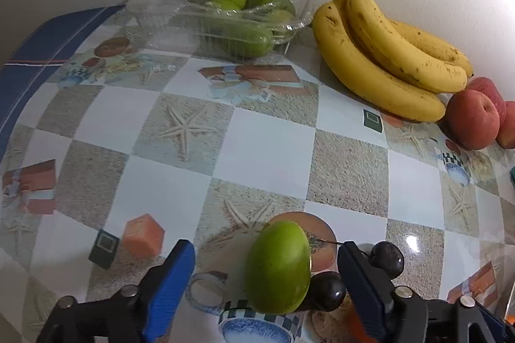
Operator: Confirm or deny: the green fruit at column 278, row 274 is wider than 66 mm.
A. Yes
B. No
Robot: B. No
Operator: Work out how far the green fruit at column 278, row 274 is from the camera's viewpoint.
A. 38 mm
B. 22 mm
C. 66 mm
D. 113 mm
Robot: D. 113 mm
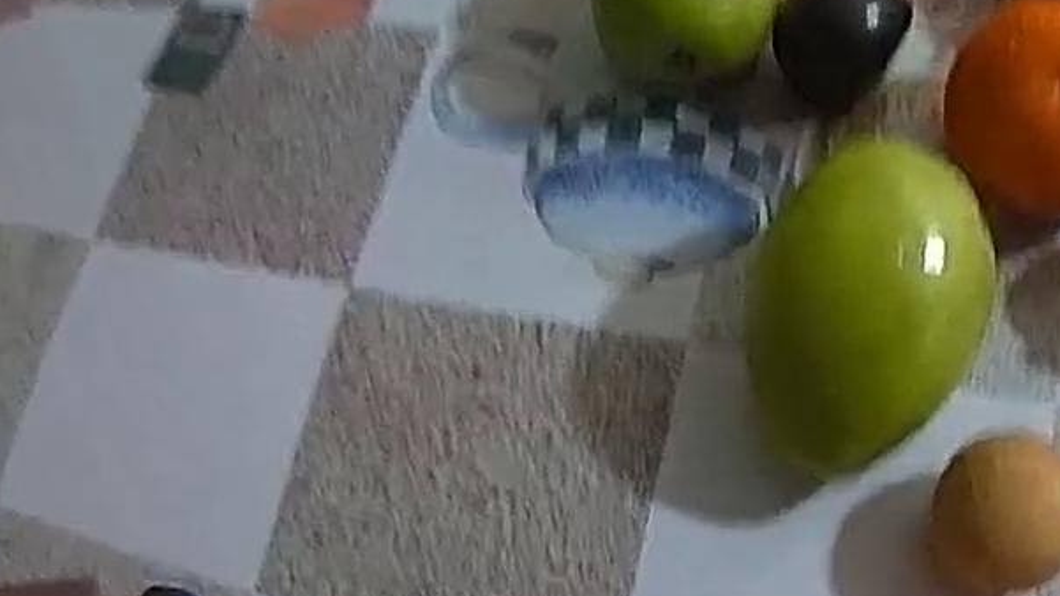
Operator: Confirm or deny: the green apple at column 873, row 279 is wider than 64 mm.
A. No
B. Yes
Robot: A. No
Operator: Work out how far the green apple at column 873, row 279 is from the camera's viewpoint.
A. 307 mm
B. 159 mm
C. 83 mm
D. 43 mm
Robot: B. 159 mm
